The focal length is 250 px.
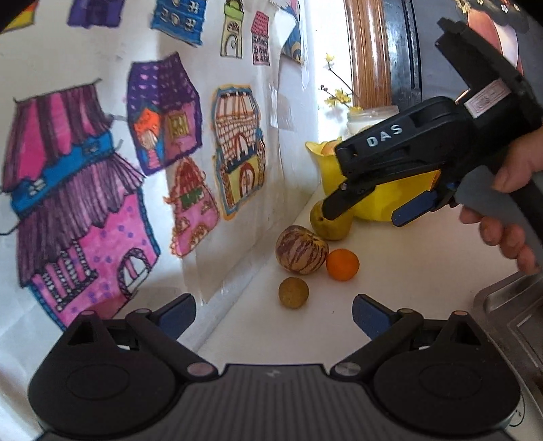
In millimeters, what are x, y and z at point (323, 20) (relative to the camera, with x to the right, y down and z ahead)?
(95, -410, 345)

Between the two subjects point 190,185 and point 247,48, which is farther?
point 247,48

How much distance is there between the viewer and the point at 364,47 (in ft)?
1.124

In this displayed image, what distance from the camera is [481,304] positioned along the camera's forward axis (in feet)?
0.549

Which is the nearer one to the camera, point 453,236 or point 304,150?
point 453,236

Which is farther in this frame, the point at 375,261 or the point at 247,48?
the point at 375,261

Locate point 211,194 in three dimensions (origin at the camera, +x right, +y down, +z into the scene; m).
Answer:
(-0.042, -0.027, 0.164)

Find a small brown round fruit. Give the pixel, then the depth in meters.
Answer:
[293,292], 0.208 meters

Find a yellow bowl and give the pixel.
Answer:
(373,199)

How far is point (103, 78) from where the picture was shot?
7.6 centimetres

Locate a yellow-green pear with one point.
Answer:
(331,224)

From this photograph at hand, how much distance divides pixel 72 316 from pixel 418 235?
1.201ft

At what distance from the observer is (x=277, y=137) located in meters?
0.271

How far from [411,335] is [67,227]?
0.139 meters

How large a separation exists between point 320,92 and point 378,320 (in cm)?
37.1

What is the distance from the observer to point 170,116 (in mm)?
121

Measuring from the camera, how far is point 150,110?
10.7 cm

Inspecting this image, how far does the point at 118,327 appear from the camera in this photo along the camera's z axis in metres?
0.079

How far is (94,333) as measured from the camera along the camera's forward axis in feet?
0.219

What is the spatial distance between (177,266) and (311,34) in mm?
449

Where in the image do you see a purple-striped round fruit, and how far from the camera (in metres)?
(301, 249), 0.235 metres
